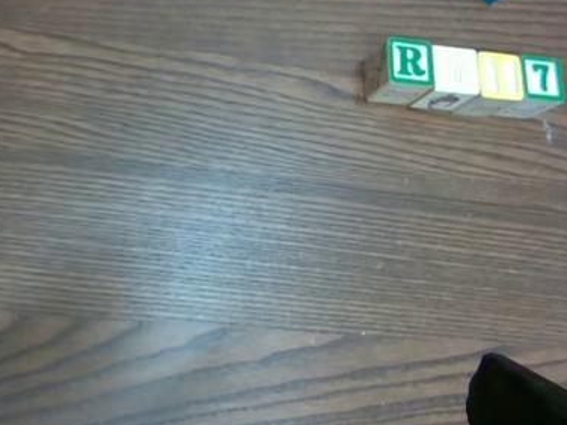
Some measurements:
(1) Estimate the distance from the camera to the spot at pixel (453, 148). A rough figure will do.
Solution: 34 centimeters
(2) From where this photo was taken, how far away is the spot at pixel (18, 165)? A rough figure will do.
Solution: 25 centimeters
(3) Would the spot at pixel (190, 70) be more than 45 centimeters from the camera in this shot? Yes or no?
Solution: no
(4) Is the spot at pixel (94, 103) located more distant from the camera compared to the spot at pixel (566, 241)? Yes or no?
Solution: no
